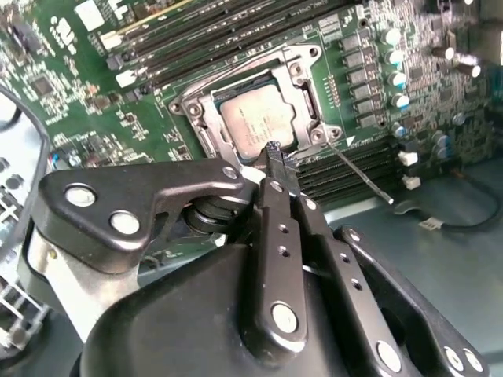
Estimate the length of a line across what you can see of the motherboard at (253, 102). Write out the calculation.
Real size ~ 30.9 cm
Endpoints: (26, 102), (490, 102)
Size in the image = 490 - 26 = 464 px
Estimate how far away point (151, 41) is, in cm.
18.2
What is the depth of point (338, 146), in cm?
22.2
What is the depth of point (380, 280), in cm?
10.1
